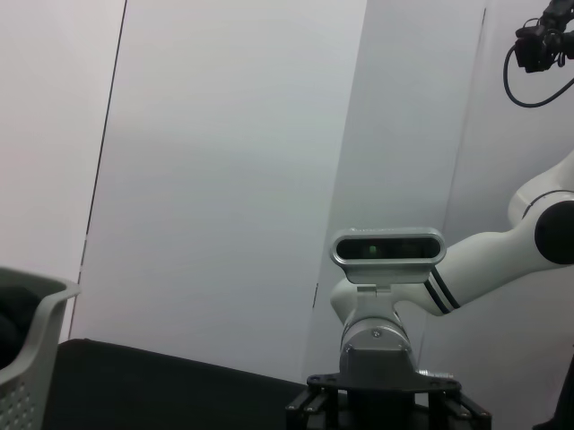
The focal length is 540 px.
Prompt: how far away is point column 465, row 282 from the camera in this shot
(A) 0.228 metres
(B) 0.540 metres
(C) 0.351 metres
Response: (B) 0.540 metres

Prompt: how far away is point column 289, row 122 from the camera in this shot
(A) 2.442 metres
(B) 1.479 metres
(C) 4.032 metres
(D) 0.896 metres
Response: (D) 0.896 metres

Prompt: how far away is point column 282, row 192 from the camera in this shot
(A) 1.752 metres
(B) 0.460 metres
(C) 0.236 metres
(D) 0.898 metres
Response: (D) 0.898 metres

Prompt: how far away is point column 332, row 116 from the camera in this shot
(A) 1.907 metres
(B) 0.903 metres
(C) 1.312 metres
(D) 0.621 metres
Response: (B) 0.903 metres

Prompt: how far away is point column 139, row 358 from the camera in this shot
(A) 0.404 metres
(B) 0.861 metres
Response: (B) 0.861 metres

